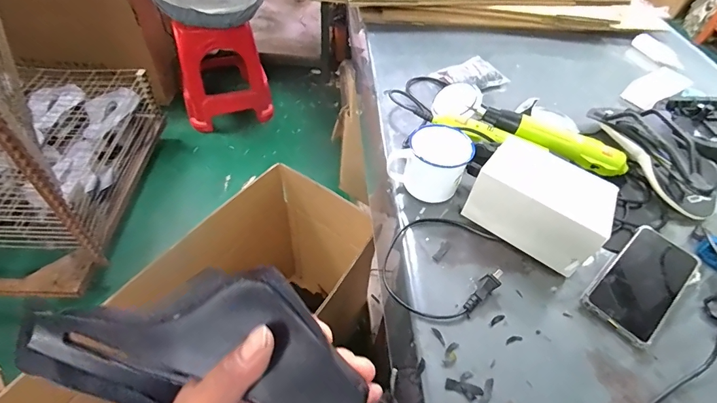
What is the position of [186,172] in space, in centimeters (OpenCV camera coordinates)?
(-74.8, -12.6, 166.7)

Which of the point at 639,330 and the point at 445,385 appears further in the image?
the point at 639,330

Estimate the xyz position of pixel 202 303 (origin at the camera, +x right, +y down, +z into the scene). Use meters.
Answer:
(-0.090, 0.059, 0.221)

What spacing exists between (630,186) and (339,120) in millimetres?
831

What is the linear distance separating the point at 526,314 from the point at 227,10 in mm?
1508

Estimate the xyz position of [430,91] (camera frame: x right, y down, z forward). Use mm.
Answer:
(143, -218, 758)

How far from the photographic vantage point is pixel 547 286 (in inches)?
19.24

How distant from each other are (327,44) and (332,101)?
0.302m

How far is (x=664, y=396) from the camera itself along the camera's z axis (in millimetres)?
402

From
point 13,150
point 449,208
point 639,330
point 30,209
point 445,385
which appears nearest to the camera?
point 445,385

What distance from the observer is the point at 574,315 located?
1.522 feet

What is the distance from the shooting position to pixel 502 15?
3.020 ft

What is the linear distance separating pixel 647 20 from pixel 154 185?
173.2 centimetres

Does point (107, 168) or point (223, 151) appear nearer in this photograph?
point (107, 168)

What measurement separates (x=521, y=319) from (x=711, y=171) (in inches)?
16.66

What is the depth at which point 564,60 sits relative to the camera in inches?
34.57

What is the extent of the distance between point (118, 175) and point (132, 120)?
0.743 feet

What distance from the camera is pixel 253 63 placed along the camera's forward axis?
5.576ft

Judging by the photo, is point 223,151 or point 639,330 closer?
point 639,330

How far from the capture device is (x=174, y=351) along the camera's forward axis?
229 millimetres

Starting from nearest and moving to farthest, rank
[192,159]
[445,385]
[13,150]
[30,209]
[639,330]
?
[445,385], [639,330], [13,150], [30,209], [192,159]

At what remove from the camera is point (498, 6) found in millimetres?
921

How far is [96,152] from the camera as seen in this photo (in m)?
1.285
